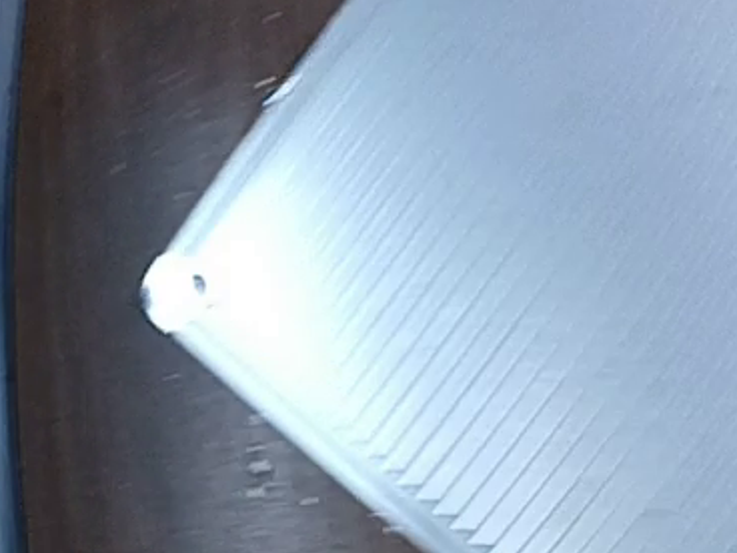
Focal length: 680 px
Check whether the distance from the camera to the surface at (161,543) exceeds 0.4 metres.
A. No B. Yes
Answer: A
Check whether the distance from the camera to the surface at (405,357) exceeds 0.064 metres.
A. No B. Yes
Answer: B
Check whether the distance from the camera to the surface at (701,285) exceeds 0.2 metres.
A. Yes B. No
Answer: B
Check whether the distance from the camera to the surface at (227,143) exceeds 0.4 metres.
A. No B. Yes
Answer: A
Check whether the distance from the camera to the surface at (405,195) exceeds 0.3 metres.
A. Yes B. No
Answer: B
Check whether the distance from the camera to the surface at (407,43) exceeds 0.1 metres.
A. Yes B. No
Answer: A
how far apart the surface at (407,43) and the surface at (405,357)
A. 0.074 metres B. 0.138 metres
Answer: A
